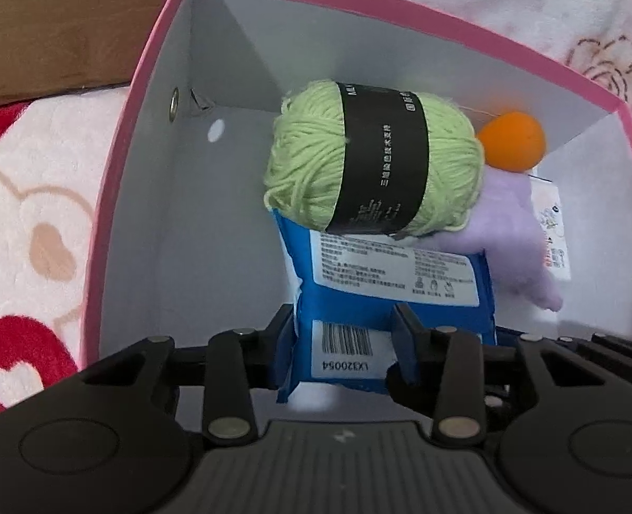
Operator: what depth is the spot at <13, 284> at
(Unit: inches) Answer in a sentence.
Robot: The spot at <13, 284> lies at roughly 6.8 in from the camera.
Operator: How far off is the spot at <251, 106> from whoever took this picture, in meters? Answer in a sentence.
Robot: Measured from the camera, the spot at <251, 106> is 0.230 m away.
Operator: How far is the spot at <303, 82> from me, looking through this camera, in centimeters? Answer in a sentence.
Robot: The distance from the camera to the spot at <303, 82> is 20.6 cm.
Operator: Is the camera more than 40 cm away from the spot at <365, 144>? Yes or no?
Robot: No
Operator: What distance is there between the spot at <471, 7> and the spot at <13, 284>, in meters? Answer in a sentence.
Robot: Between the spot at <471, 7> and the spot at <13, 284>, the distance is 0.313 m.
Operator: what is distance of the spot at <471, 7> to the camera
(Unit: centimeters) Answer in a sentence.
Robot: The camera is separated from the spot at <471, 7> by 18.7 cm.
